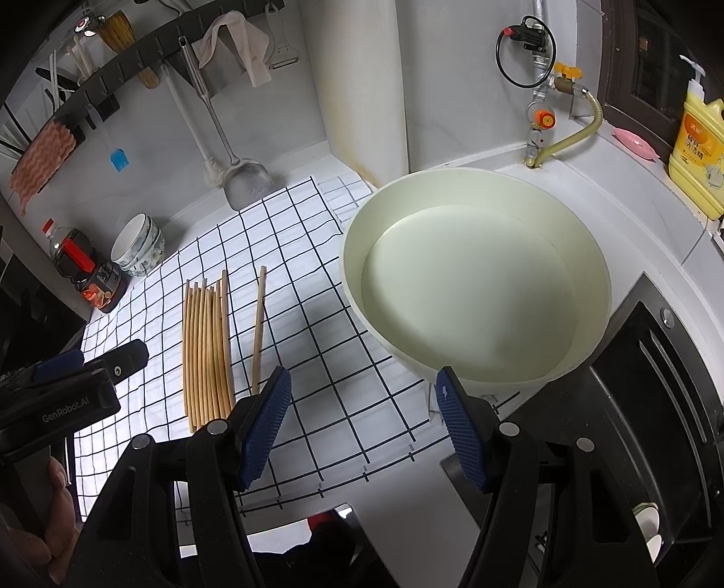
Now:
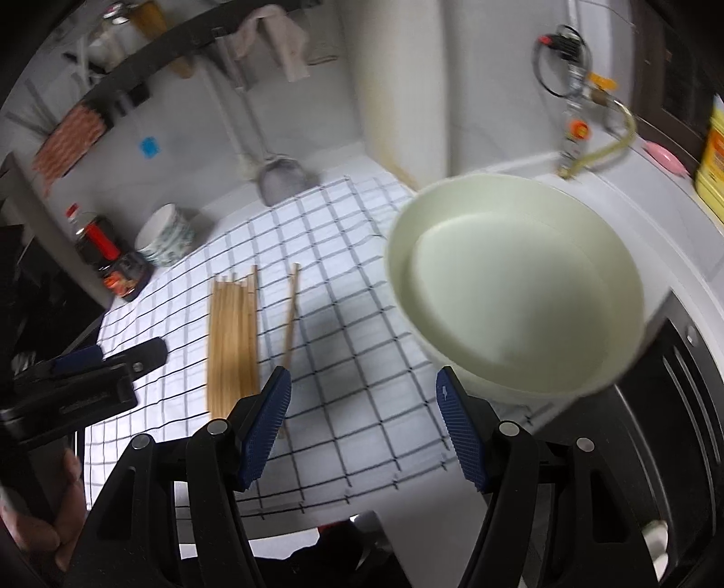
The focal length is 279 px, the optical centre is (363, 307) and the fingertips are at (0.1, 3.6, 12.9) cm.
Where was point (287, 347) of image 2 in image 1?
[257, 348]
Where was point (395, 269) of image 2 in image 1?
[353, 268]
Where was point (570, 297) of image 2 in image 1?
[534, 286]
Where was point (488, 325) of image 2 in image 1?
[451, 320]
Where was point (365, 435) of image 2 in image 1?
[334, 430]
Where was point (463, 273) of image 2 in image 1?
[423, 268]
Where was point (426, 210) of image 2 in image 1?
[385, 207]
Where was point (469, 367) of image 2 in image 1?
[429, 361]
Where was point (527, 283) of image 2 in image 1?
[489, 275]
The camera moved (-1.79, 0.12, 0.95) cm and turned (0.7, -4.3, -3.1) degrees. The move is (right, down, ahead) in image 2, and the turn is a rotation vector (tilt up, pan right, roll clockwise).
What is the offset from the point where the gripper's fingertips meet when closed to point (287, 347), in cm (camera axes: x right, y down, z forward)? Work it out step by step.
Match in image 1: (257, 348)
Lens distortion: small
Corrected for the turn = (257, 348) rotated by (-0.7, 4.3, 3.1) degrees = (278, 345)
Disparity in x = 278 - 287 = -9 px, too small to triangulate
Depth ≈ 31.9 cm
Right of the camera ≈ -8.9 cm
Down from the camera ≈ 4.8 cm
From the fingertips = (right, down, depth) - fingertips = (-8.9, 4.8, 31.9) - (0.1, 3.6, 12.9) = (-9.0, 1.2, 19.0) cm
Between the fingers? no
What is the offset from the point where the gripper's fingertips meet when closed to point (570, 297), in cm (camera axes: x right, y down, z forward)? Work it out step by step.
Match in image 1: (534, 286)
Lens distortion: too large to triangulate
Depth ≈ 25.2 cm
Right of the camera ≈ 23.6 cm
Down from the camera ≈ -1.1 cm
From the fingertips = (right, down, depth) - fingertips = (23.6, -1.1, 25.2) - (0.1, 3.6, 12.9) = (23.5, -4.7, 12.3) cm
Between the fingers? no
